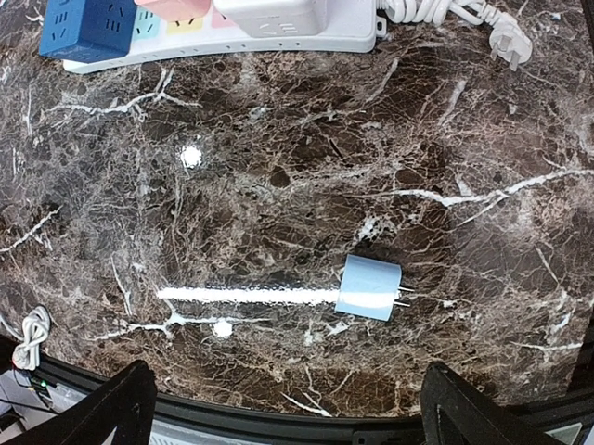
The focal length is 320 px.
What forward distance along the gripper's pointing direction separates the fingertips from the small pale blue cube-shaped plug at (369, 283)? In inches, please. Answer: 4.6in more.
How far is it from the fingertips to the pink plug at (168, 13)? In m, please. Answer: Roughly 0.250m.
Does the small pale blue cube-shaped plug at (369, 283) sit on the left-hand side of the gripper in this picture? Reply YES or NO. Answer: NO
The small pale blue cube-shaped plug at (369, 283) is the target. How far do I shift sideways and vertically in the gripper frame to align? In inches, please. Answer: The gripper should go 2.3in to the right and 1.8in down.
